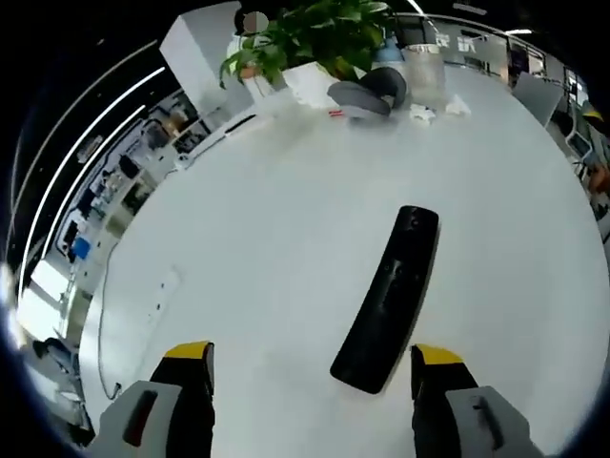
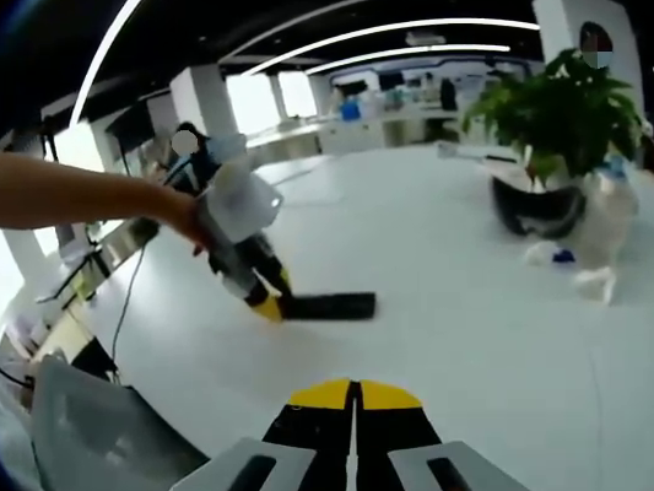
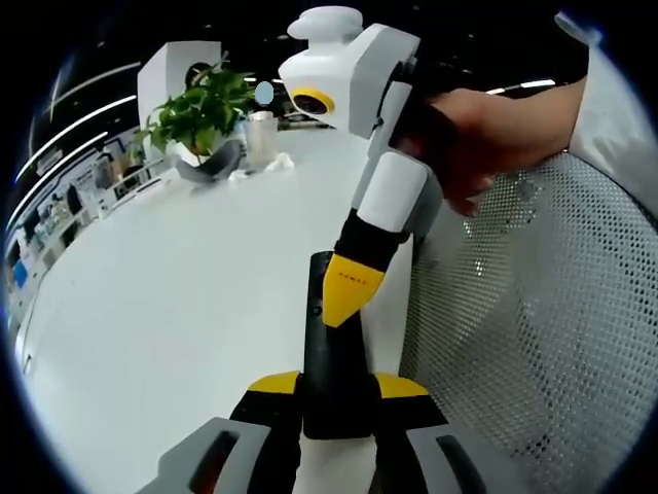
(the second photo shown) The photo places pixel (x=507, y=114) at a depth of 33.9 cm.
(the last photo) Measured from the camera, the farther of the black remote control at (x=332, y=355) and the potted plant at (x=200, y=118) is the potted plant.
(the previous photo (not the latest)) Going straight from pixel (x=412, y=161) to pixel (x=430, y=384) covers 76.5 cm.
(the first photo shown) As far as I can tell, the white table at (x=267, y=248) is 20.5 cm from the camera.
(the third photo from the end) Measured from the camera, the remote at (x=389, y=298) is 13.0 cm away.
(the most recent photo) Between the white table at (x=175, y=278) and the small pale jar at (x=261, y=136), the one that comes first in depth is the white table.
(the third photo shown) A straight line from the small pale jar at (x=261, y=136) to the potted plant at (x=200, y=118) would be 17.4 cm long.
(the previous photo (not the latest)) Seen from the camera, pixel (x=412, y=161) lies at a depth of 81.5 cm.
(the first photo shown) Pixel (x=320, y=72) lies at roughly 29.3 cm from the camera.
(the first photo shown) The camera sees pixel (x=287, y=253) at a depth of 19.3 cm.
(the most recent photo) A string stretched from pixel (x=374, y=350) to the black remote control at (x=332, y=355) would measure 3.8 cm.
